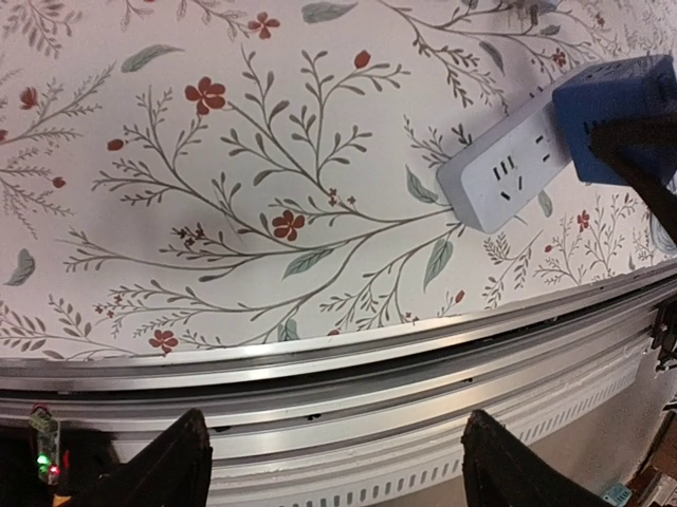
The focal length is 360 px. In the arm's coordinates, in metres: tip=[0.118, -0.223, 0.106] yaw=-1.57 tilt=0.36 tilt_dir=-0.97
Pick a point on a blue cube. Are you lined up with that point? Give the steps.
Blue cube: pixel (630, 89)
Spot straight below the gripper: (278, 303)
Offset right in the picture ≈ 0.146 m
Offset up in the picture ≈ 0.117 m
Picture right, in the arm's axes = (cos(yaw), sin(yaw)) = (cos(-1.57), sin(-1.57)) = (0.001, -1.000)
Picture up, in the arm's axes = (-sin(yaw), cos(yaw)) = (1.000, 0.001)
Move = offset right · picture right + offset up · picture up = 0.146 · (0.001, -1.000) + 0.117 · (1.000, 0.001) = (0.117, -0.146) m
New position = tip + move = (0.118, -0.223) + (0.117, -0.146) = (0.235, -0.369) m
Distance to move = √(0.117² + (-0.146)²) = 0.187 m
Lined up (within 0.02 m)? 0.187 ≥ 0.02, so no
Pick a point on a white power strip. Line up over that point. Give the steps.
White power strip: pixel (501, 171)
Spot straight below the gripper: (278, 303)
Offset right in the picture ≈ 0.119 m
Offset up in the picture ≈ 0.072 m
Picture right, in the arm's axes = (cos(yaw), sin(yaw)) = (cos(-1.57), sin(-1.57)) = (0.001, -1.000)
Picture up, in the arm's axes = (-sin(yaw), cos(yaw)) = (1.000, 0.001)
Move = offset right · picture right + offset up · picture up = 0.119 · (0.001, -1.000) + 0.072 · (1.000, 0.001) = (0.072, -0.119) m
New position = tip + move = (0.118, -0.223) + (0.072, -0.119) = (0.190, -0.342) m
Distance to move = √(0.072² + (-0.119)²) = 0.139 m
Lined up before moving (within 0.02 m)? 0.139 ≥ 0.02, so no
